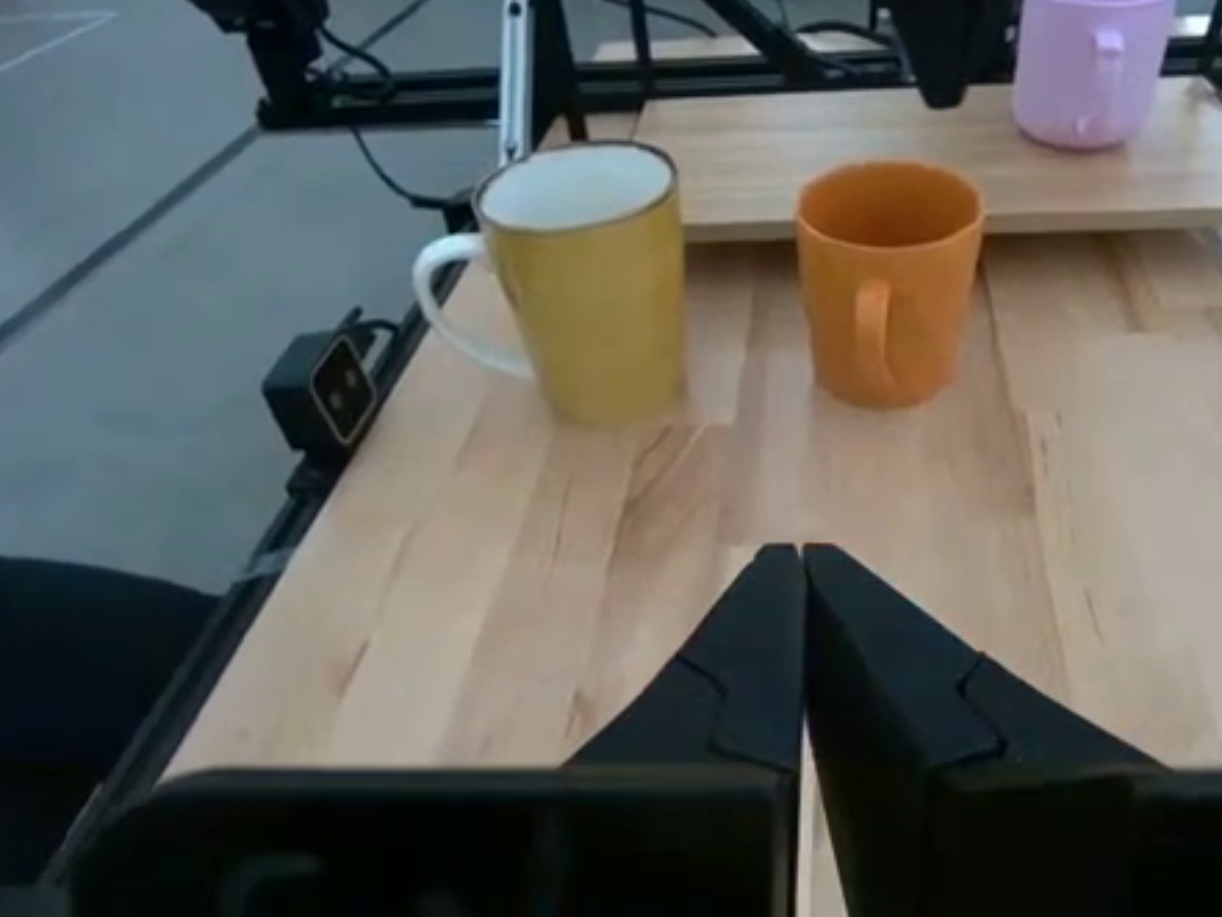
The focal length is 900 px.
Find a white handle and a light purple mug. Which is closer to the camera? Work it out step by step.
White handle: at (428, 267), depth ~ 41.7 cm
Light purple mug: at (1093, 48), depth ~ 50.3 cm
Depths: 41.7 < 50.3
Closer to the camera: white handle
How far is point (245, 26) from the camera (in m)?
0.756
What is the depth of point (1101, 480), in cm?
40.9
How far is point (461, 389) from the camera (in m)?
0.499
